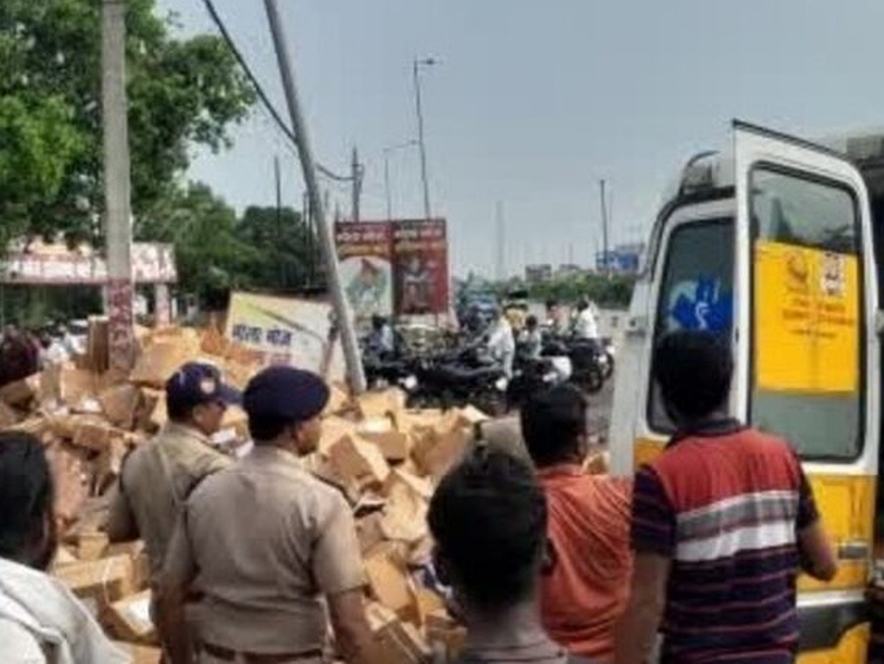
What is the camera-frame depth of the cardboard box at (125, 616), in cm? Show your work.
Edge pixels: (99, 616), (153, 616)
Actual size across the view ≈ 22.4 cm
Apparent size = 153 - 99 = 54 px
Focal length ≈ 1440 px
Distance from the camera = focal length · actual size / apparent size = 1440 · 22.4 / 54 = 597.3 cm
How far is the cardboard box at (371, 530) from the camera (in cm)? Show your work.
Edge pixels: (363, 516), (370, 550)
Actual size across the view ≈ 17.4 cm
Apparent size = √((370 - 363)² + (550 - 516)²) = 35 px
Distance from the camera = focal length · actual size / apparent size = 1440 · 17.4 / 35 = 715.9 cm
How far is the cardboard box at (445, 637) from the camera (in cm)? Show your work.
Edge pixels: (442, 610), (442, 663)
Actual size across the view ≈ 21.1 cm
Apparent size = 663 - 610 = 53 px
Distance from the camera = focal length · actual size / apparent size = 1440 · 21.1 / 53 = 573.3 cm
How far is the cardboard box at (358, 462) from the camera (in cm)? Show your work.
Edge pixels: (328, 464), (389, 465)
Actual size across the view ≈ 34.0 cm
Apparent size = √((389 - 328)² + (465 - 464)²) = 61 px
Distance from the camera = focal length · actual size / apparent size = 1440 · 34.0 / 61 = 802.6 cm
